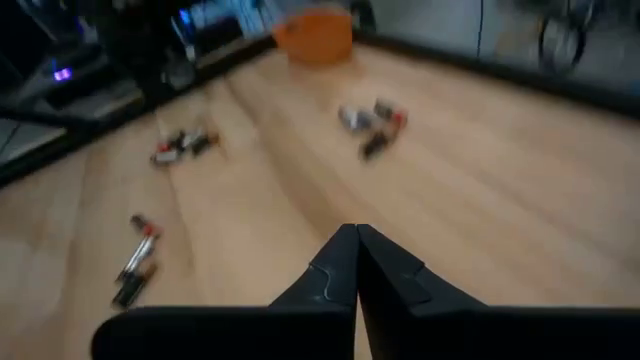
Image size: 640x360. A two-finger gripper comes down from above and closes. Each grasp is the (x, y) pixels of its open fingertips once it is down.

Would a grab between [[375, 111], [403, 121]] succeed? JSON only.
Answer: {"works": false, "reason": "too_narrow"}

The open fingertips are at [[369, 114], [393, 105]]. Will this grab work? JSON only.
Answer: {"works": true}

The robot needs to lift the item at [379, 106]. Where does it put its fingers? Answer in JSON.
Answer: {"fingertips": [[364, 107], [419, 125]]}

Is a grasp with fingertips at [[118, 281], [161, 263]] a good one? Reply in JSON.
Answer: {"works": true}

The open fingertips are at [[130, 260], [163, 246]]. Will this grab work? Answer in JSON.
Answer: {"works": true}

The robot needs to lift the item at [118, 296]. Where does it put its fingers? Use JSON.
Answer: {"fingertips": [[131, 250], [173, 230]]}

